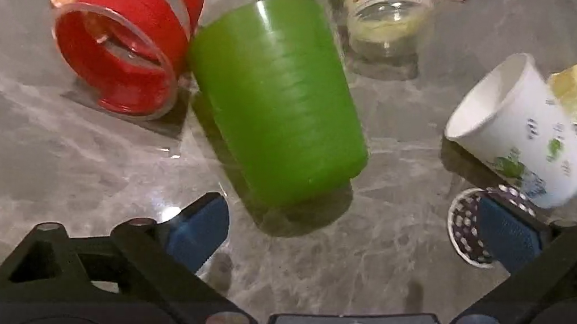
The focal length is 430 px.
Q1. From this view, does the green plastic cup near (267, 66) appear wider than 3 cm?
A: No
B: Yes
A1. B

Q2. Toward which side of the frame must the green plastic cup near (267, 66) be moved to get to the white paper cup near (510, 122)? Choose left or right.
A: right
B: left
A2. A

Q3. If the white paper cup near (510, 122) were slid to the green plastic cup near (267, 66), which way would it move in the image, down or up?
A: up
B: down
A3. A

